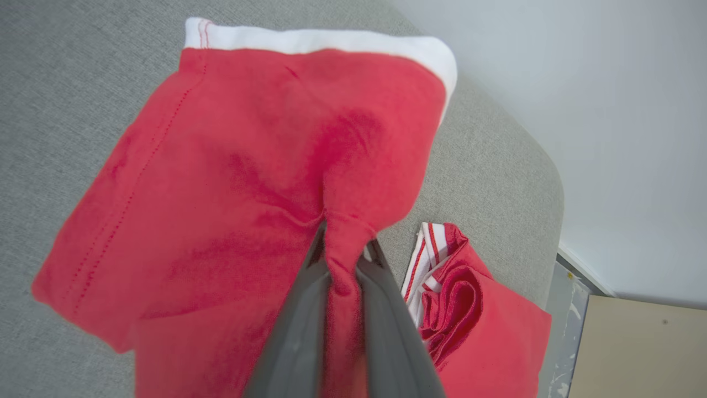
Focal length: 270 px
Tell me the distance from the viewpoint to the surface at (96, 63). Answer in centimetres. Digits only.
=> 15.7
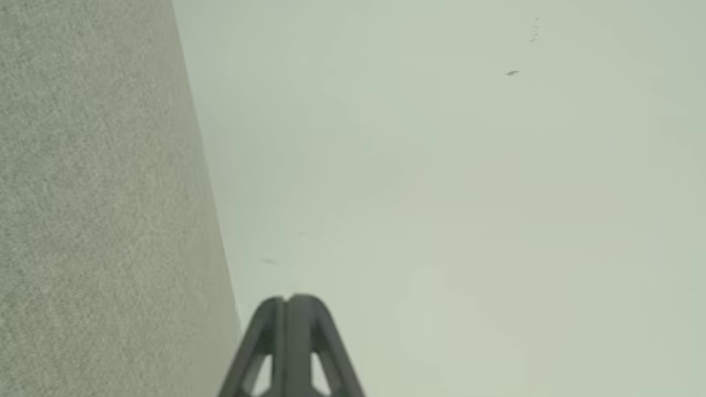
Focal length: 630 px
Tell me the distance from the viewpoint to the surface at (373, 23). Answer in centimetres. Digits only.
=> 48.3
